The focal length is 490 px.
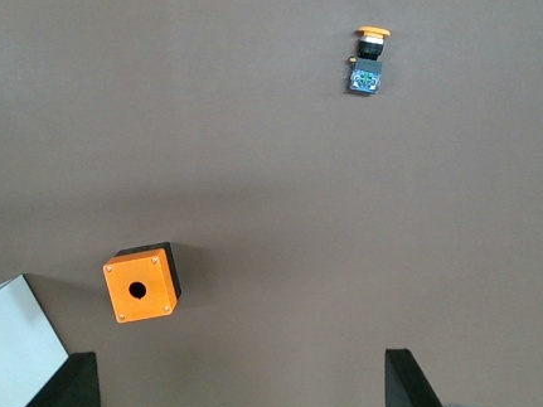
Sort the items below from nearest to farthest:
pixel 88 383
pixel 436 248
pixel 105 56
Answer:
pixel 88 383, pixel 105 56, pixel 436 248

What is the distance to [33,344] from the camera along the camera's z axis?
63.3cm

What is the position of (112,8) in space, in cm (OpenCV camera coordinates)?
(-19.8, -24.4, 59.7)

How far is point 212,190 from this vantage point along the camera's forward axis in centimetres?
64.3

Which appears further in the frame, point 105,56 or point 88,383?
point 105,56

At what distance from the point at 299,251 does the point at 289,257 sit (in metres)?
0.02

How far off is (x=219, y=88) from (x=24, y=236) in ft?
1.09

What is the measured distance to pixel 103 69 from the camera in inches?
24.16

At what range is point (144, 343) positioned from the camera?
27.27 inches

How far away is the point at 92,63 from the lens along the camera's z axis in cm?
61.2

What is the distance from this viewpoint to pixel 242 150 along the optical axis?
0.63 metres

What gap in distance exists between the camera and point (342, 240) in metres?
0.65

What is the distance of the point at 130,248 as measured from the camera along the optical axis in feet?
2.18

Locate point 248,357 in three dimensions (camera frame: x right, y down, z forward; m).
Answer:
(-0.032, 0.215, 0.694)

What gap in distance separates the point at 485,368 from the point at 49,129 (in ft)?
2.22

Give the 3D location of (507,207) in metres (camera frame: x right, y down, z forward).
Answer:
(0.310, 0.005, 0.638)

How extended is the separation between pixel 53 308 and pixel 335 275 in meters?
0.39

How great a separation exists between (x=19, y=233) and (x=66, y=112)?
17.9cm

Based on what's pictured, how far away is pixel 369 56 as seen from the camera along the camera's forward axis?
1.899ft

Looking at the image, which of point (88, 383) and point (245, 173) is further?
point (245, 173)

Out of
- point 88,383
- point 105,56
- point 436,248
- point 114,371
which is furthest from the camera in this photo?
point 114,371

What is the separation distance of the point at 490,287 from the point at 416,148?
220 mm

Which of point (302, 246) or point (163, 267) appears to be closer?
point (163, 267)
